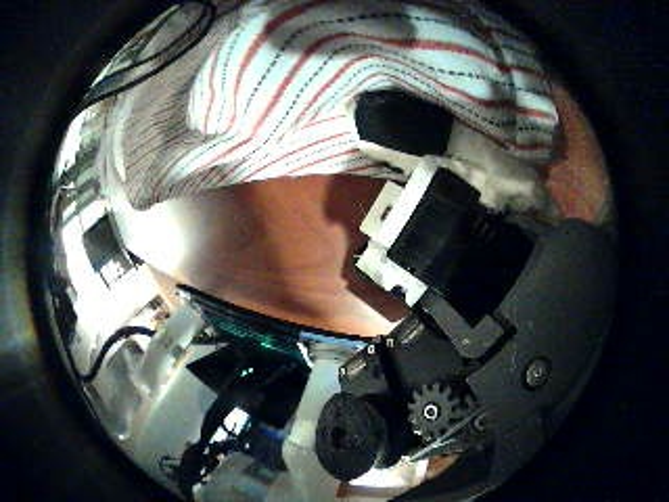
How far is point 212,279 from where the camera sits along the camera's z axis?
0.443 feet

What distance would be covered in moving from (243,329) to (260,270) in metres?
0.324

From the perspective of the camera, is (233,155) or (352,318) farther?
(352,318)

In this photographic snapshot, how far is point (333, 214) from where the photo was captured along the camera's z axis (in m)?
0.069

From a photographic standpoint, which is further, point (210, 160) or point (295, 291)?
point (295, 291)

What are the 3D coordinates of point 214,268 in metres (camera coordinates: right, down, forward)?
(-0.104, 0.020, 0.123)

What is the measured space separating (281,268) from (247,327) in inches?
12.17

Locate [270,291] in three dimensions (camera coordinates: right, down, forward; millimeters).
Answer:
(-44, 34, 112)

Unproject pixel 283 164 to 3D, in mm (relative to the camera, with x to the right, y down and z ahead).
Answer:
(-20, -36, 63)

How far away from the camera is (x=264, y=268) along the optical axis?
3.95 inches

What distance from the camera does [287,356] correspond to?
32.7 cm

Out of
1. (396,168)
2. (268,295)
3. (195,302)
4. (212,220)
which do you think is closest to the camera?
(396,168)

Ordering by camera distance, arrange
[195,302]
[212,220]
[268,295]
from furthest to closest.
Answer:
[195,302]
[268,295]
[212,220]

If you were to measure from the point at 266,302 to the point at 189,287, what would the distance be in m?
0.439

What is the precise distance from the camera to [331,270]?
0.280 ft

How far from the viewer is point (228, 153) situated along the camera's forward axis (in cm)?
6.5

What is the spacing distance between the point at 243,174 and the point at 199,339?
1.919 feet

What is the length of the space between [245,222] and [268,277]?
0.131 ft

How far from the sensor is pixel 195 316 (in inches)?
13.71

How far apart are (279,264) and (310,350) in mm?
234

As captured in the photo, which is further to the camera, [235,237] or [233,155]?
[235,237]

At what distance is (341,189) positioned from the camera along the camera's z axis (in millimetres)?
62

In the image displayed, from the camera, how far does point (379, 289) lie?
8.3 cm
